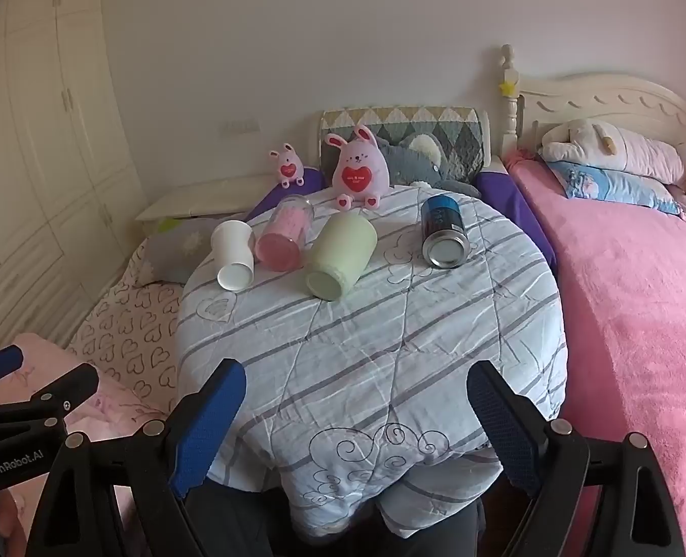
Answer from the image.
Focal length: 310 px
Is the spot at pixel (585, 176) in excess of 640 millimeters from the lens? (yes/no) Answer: yes
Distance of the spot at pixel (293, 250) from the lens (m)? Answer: The depth is 0.44 meters.
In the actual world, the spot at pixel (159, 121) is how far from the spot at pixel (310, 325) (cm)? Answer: My estimate is 190 centimeters.
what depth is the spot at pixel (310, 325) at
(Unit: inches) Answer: 14 inches.
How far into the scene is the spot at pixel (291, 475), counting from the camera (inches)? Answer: I'd say 11 inches.
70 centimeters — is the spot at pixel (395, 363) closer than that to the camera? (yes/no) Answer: yes
